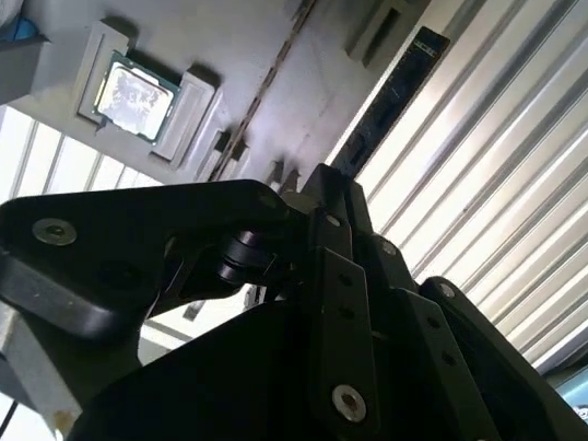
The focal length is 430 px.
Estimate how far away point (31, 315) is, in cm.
6.7
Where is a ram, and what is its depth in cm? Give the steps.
Position in the image: (390, 101)
Opposite edges: (377, 93), (403, 110)
Size in the image = sqrt((403 - 377)**2 + (110 - 93)**2) = 31 px
Real size ~ 1.1 cm
Depth = focal length * real size / size in the image = 430 * 1.1 / 31 = 15.3 cm
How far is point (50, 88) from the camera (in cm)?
23.4
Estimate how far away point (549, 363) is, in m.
0.344
